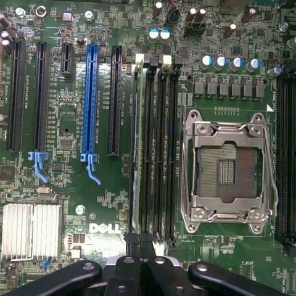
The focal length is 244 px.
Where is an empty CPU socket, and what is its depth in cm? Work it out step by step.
Position in the image: (230, 166)
Edge pixels: (226, 222), (228, 123)
Size in pixels = √((228 − 226)² + (222 − 123)²) = 99 px
Actual size ≈ 8.4 cm
Depth = focal length × actual size / size in pixels = 244 × 8.4 / 99 = 20.7 cm
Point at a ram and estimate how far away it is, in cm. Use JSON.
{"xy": [138, 141], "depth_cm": 20.4}
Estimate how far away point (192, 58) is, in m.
0.211
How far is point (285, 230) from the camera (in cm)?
20.5
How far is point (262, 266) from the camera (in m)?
0.206
